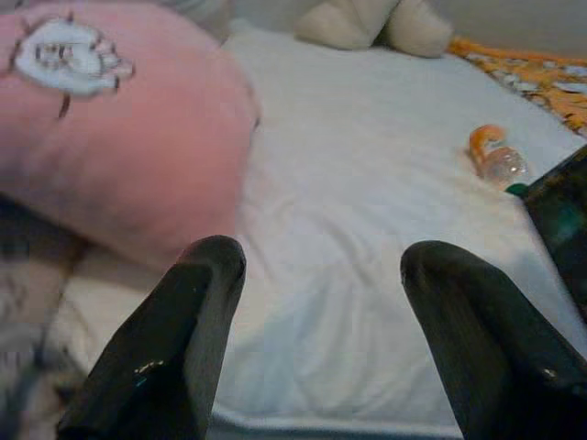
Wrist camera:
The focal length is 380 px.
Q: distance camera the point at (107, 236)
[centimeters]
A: 28 centimeters or so.
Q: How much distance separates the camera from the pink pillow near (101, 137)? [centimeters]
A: Approximately 26 centimeters.
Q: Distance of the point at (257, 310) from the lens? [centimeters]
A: The point at (257, 310) sits about 33 centimeters away.
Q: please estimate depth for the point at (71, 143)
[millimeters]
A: Depth: 250 millimeters.
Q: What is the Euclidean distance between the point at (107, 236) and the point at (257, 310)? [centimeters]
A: Around 14 centimeters.
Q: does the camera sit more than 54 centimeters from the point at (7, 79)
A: nope
